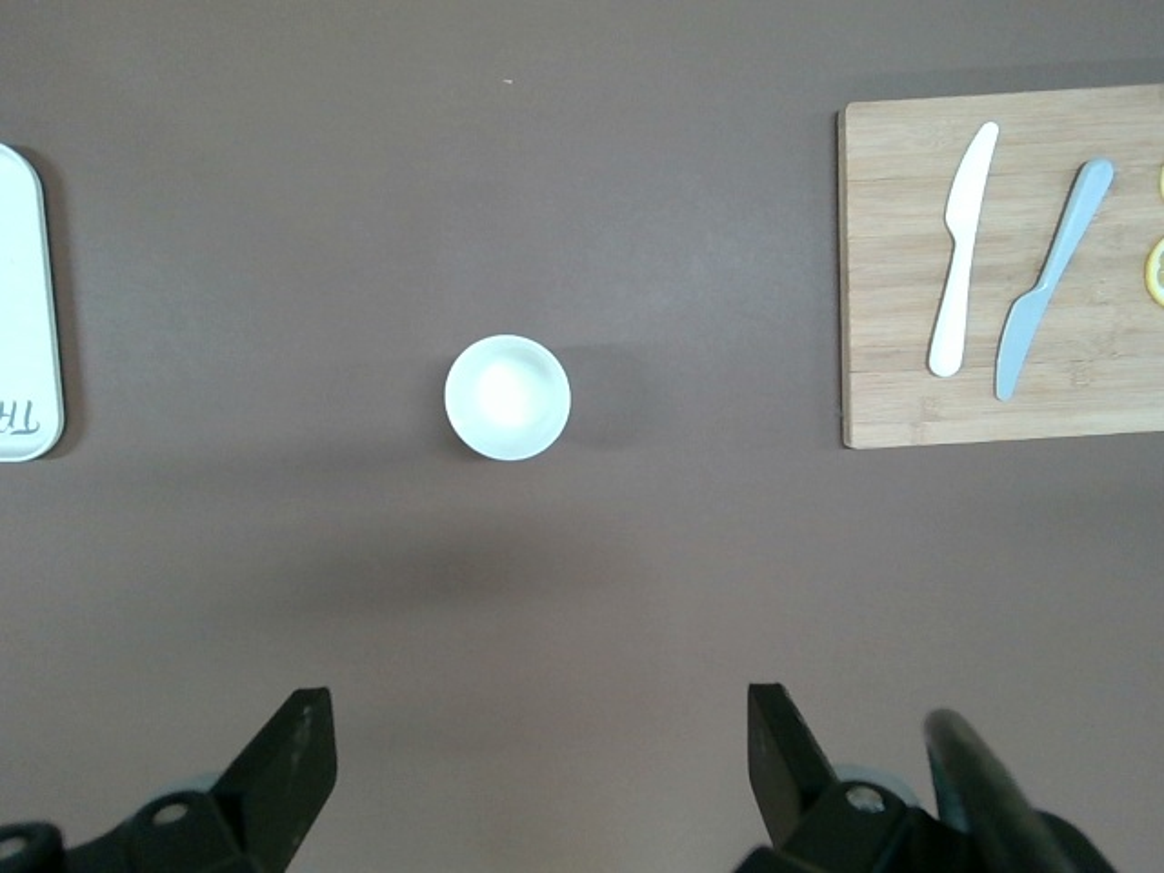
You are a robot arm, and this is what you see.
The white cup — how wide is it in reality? 0.077 meters
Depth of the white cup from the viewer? 0.450 meters
